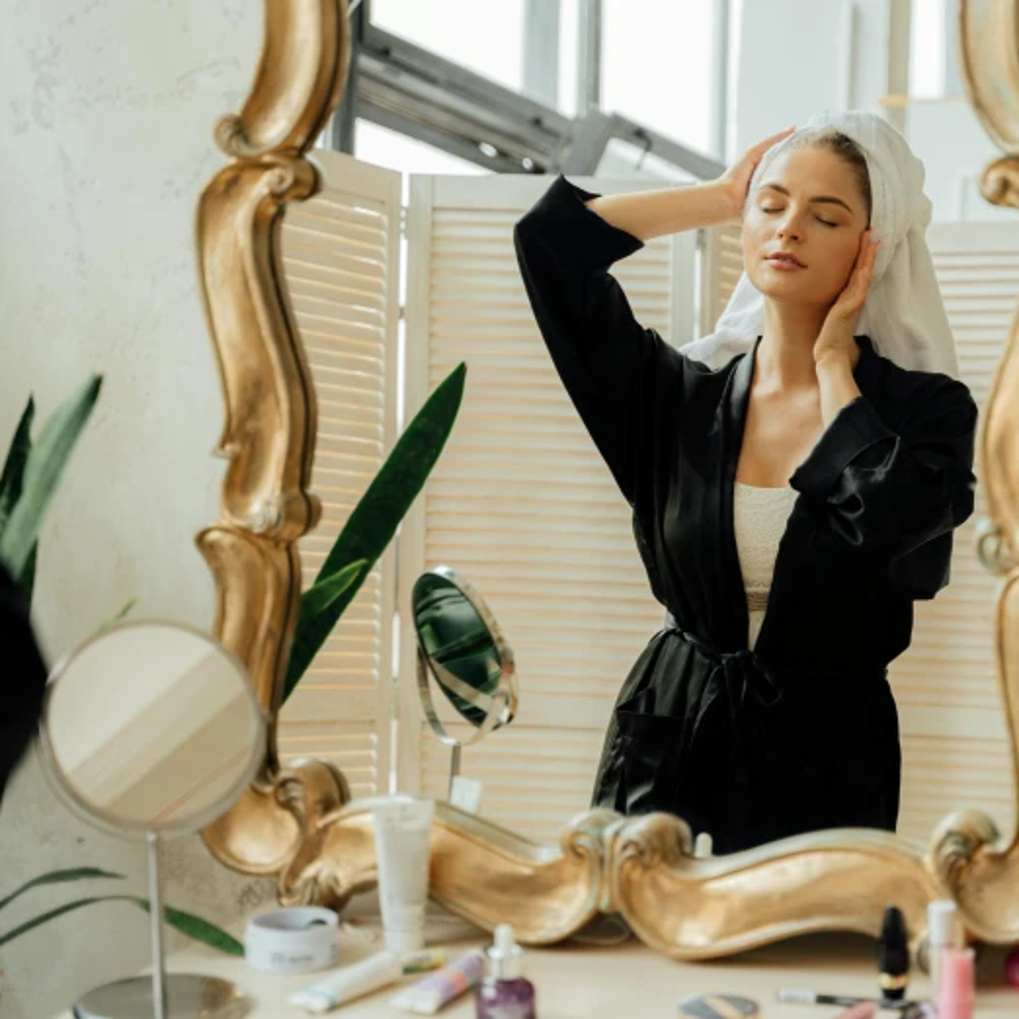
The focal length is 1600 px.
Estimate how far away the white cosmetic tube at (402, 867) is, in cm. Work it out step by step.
Edges: (403, 796), (395, 955)
True size ≈ 13.2 cm
Size in pixels = √((403 - 395)² + (955 - 796)²) = 159 px
Depth = focal length · true size / size in pixels = 1600 · 13.2 / 159 = 132.8 cm
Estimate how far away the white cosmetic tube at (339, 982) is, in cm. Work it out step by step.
Edges: (296, 1006), (400, 960)
True size ≈ 8.8 cm
Size in pixels = √((400 - 296)² + (1006 - 960)²) = 114 px
Depth = focal length · true size / size in pixels = 1600 · 8.8 / 114 = 123.5 cm
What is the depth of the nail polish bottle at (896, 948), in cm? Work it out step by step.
Edges: (894, 905), (894, 1004)
True size ≈ 7.2 cm
Size in pixels = 1004 - 905 = 99 px
Depth = focal length · true size / size in pixels = 1600 · 7.2 / 99 = 116.4 cm
